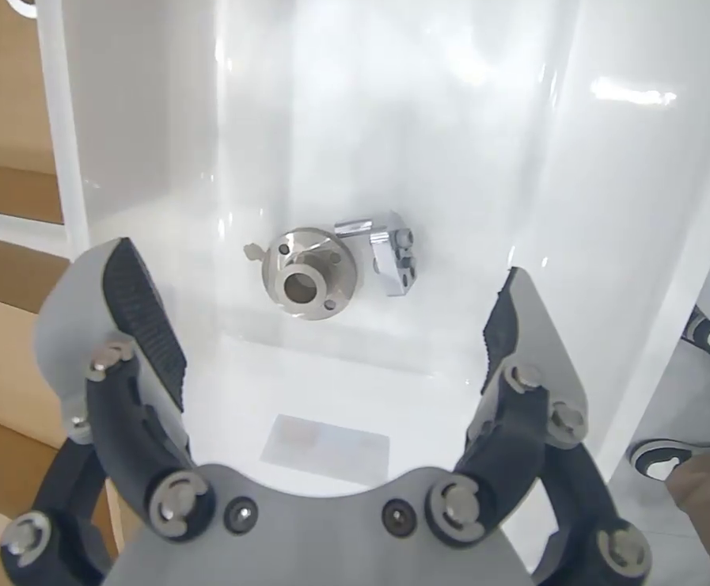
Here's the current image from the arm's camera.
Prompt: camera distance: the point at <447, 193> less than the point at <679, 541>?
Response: Yes

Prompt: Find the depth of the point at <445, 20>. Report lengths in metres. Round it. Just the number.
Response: 0.16

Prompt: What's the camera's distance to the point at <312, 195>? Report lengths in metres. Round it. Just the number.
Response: 0.20

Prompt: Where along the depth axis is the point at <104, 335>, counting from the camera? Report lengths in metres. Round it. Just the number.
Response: 0.08

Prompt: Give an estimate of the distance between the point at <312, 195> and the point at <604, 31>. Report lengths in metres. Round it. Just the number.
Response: 0.15

